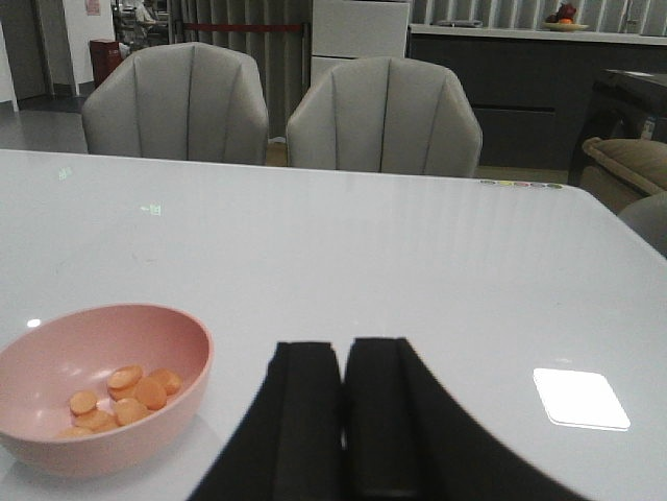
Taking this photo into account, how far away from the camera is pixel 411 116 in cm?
130.4

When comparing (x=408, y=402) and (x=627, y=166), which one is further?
(x=627, y=166)

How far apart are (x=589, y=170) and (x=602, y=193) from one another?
0.122 meters

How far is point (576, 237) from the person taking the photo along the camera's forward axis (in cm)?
68.7

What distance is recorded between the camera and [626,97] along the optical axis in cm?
180.6

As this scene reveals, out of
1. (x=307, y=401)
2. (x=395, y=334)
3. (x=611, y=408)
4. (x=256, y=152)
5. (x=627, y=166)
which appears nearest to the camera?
(x=307, y=401)

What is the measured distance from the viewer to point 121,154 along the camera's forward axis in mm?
1358

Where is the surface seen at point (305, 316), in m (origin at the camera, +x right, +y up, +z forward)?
(-0.023, -0.074, 0.484)

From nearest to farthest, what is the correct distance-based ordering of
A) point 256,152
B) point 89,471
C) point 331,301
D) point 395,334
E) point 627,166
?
point 89,471 < point 395,334 < point 331,301 < point 256,152 < point 627,166

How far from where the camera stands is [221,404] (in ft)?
1.223

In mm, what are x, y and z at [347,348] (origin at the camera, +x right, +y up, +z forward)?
(15, -94, 439)

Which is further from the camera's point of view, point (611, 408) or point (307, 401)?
point (611, 408)

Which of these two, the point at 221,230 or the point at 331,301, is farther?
the point at 221,230

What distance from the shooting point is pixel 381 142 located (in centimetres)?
134.5

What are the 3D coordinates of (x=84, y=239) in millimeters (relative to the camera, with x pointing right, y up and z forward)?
(-295, -1, 621)

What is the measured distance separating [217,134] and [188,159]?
12.1 cm

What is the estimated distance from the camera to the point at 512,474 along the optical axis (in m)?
0.070

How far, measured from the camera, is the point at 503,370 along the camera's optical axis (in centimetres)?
42.4

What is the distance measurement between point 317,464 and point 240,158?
4.267ft

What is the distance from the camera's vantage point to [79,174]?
2.756ft

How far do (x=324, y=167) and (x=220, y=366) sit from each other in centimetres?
94.6

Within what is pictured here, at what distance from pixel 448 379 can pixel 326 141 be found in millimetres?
966

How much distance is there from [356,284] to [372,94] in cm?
88.7
